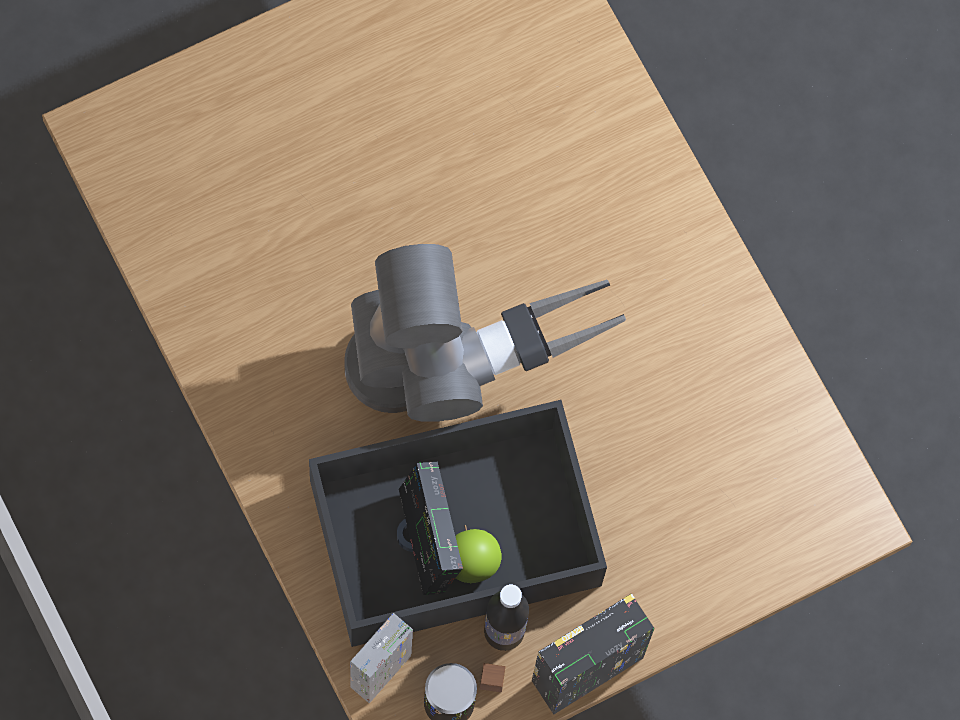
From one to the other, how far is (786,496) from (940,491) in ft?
2.633

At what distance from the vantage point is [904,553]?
229.05 inches

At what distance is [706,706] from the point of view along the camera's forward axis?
18.796 ft

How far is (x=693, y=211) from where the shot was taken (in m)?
5.247

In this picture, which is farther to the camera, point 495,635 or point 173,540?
point 173,540

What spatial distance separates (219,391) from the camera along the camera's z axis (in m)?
5.138

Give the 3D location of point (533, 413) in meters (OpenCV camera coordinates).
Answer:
(0.078, 0.078, 5.024)

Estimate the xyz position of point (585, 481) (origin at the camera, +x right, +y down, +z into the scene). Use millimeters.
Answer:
(157, 181, 5116)

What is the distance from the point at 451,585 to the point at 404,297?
1.648 feet

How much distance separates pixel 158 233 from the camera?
5208mm

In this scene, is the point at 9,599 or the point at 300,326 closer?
the point at 300,326

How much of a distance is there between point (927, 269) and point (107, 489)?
1467 millimetres

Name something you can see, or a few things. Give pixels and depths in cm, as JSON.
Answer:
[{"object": "box", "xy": [430, 528], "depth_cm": 496.7}, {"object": "bottle", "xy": [506, 618], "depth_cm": 488.0}]

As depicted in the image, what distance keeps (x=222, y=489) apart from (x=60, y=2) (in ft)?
3.076

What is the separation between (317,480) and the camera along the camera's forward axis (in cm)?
497.9

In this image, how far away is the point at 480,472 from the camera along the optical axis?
5.112 meters

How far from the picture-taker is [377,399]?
16.753 ft

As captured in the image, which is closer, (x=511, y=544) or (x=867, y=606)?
(x=511, y=544)
